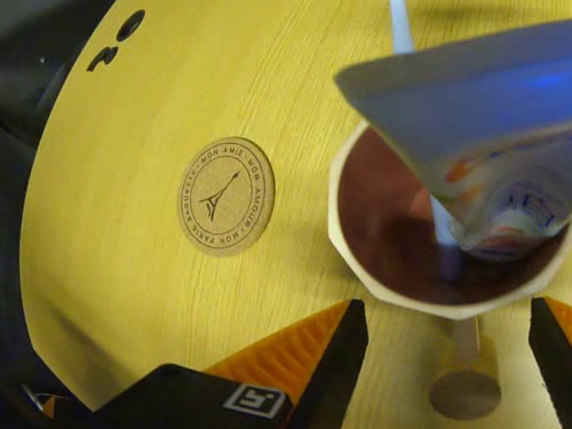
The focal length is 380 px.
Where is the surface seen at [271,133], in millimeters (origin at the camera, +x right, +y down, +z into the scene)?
(-12, -62, 254)

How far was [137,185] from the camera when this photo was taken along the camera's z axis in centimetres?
32.7

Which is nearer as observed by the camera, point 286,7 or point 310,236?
point 310,236

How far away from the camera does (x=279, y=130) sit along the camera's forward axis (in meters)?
0.251

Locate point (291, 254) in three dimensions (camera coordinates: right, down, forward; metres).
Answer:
(0.002, 0.028, 0.232)

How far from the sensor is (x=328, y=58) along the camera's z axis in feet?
0.790

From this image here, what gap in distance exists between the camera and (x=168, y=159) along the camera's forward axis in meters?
0.308

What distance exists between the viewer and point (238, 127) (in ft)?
0.890

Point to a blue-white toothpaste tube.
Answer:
(519, 113)

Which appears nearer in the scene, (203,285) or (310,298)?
(310,298)

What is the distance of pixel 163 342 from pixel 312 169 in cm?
21.5

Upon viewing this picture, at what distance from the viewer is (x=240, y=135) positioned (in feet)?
0.880

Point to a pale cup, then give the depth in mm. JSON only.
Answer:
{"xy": [354, 262], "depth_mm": 104}

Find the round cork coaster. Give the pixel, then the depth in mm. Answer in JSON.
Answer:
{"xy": [225, 196], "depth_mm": 265}

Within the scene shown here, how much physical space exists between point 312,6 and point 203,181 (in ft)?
0.593

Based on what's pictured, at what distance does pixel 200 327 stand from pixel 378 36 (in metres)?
0.274

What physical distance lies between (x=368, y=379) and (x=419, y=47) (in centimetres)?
24.1

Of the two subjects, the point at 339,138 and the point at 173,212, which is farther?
the point at 173,212

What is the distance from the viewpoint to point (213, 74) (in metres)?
0.301

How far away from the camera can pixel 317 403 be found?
91 mm
